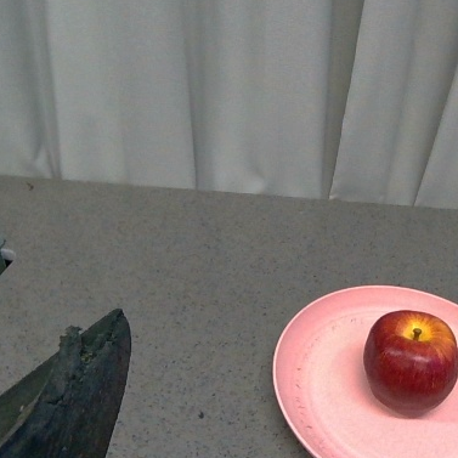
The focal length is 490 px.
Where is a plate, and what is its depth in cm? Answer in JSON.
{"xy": [457, 457], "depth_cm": 37.8}
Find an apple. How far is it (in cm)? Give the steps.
Location: (411, 350)
Opposite edges: (411, 310), (411, 416)
Span in the image = 416 - 310 = 106 px
Actual span: about 8.5 cm
Distance = focal length * actual span / span in the image = 490 * 8.5 / 106 = 39.3 cm
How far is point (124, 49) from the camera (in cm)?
62.8
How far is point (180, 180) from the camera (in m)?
0.73
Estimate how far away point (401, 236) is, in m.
0.65
